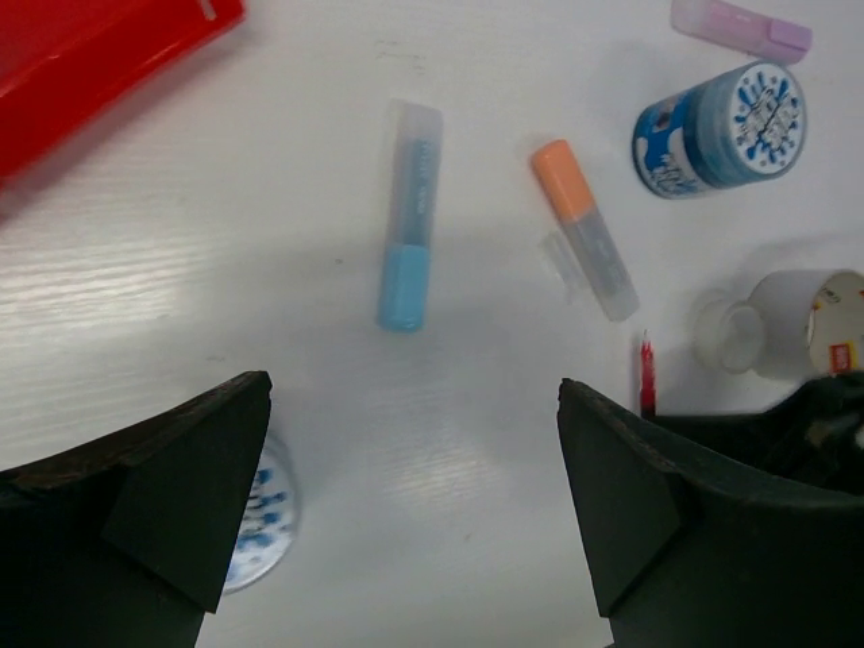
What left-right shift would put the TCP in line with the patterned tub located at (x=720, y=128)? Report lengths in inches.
6.2in right, more or less.

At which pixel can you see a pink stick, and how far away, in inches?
(x=741, y=27), 13.9in

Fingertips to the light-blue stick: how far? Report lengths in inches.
5.7in in a straight line.

